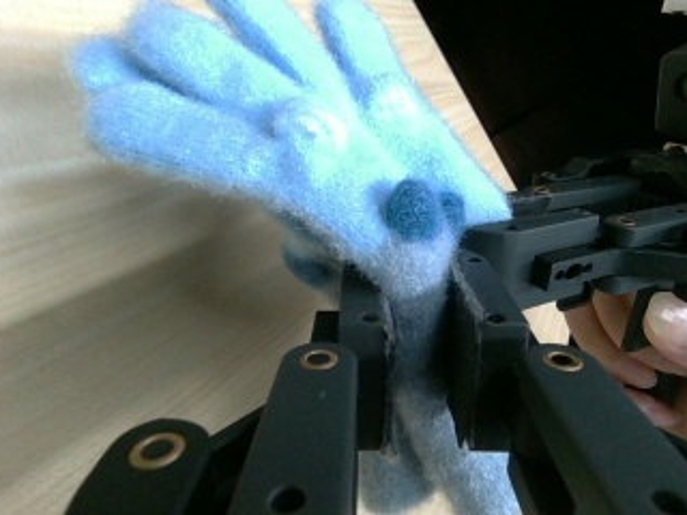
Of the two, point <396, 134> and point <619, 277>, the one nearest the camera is point <396, 134>.
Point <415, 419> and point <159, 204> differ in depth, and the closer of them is point <415, 419>.
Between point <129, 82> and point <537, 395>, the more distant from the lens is point <129, 82>.
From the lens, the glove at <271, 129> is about 3.4 inches away.
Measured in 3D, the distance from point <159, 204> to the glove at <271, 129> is 2.9 inches.
